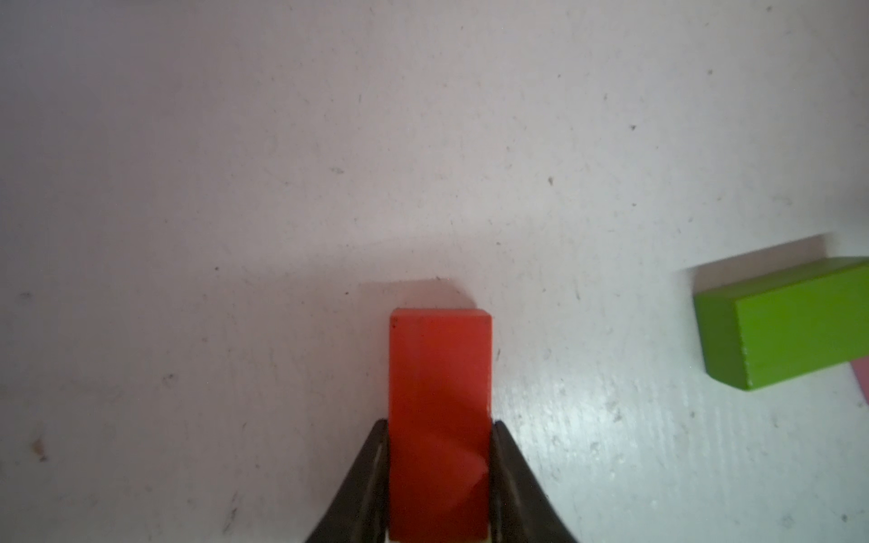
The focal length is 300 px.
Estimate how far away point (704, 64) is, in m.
0.11
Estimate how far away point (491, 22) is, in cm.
9.9
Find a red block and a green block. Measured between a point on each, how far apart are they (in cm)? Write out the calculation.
Red block: pixel (439, 340), depth ≈ 8.6 cm
Green block: pixel (783, 325), depth ≈ 9.6 cm
Offset in the image plane ≈ 10.9 cm
Depth offset = 9.6 − 8.6 = 1.0 cm
Straight-line distance = √(offset in the image plane² + depth offset²) = √(10.9² + 1.0²) = 10.9 cm
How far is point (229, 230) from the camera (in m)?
0.09
